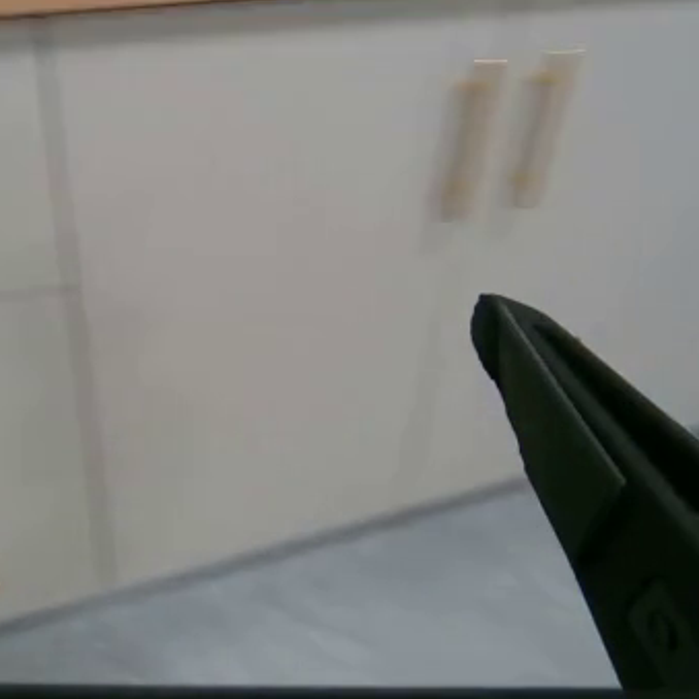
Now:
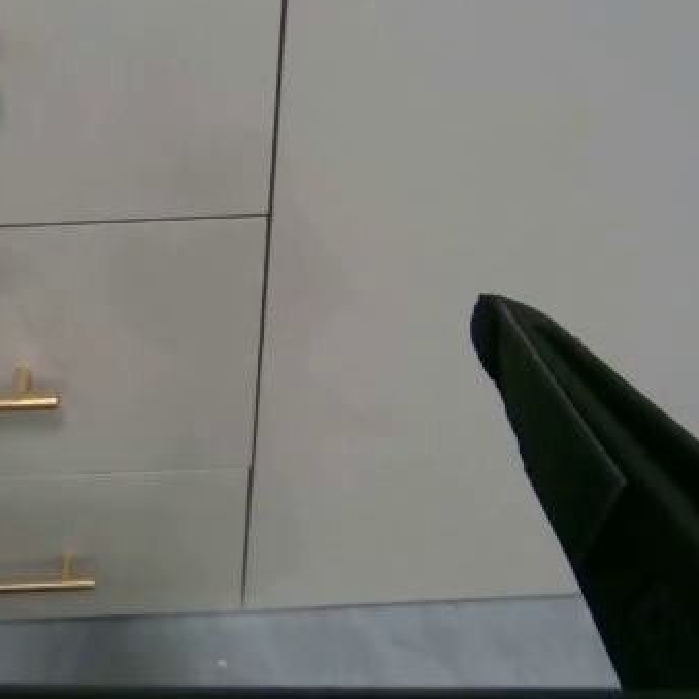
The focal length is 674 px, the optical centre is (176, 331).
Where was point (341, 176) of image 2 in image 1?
[111, 259]
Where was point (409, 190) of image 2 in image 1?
[155, 262]
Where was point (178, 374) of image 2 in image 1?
[28, 404]
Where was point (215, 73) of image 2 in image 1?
[22, 209]
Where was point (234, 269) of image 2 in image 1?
[54, 325]
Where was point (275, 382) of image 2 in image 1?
[96, 400]
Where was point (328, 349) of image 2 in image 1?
[128, 371]
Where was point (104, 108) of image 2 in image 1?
out of view
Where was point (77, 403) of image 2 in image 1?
out of view
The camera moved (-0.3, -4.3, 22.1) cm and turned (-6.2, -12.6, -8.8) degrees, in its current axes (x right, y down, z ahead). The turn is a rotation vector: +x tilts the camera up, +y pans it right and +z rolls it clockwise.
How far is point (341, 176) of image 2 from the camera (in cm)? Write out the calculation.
Match in image 1: (111, 259)
Lens distortion: small
Without the rotation = (111, 259) rotated by (6.2, 12.6, 8.8) degrees = (277, 186)
Disparity in x = 277 - 341 = -64 px
Pixels from centre = 277 - 176 = 101 px
Depth = (focal length · move right - pixels from centre · move ahead) / disparity = (674 · (-0.3) - 101 · 22.1) / (-64) = (-202.2 - 2232.1) / (-64) = -2434.3 / (-64) = 38.0 cm
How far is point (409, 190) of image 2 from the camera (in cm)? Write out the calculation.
Match in image 1: (155, 262)
Lens distortion: small
Without the rotation = (155, 262) rotated by (6.2, 12.6, 8.8) degrees = (322, 194)
Disparity in x = 322 - 409 = -87 px
Pixels from centre = 322 - 176 = 146 px
Depth = (focal length · move right - pixels from centre · move ahead) / disparity = (674 · (-0.3) - 146 · 22.1) / (-87) = (-202.2 - 3226.6) / (-87) = -3428.8 / (-87) = 39.4 cm
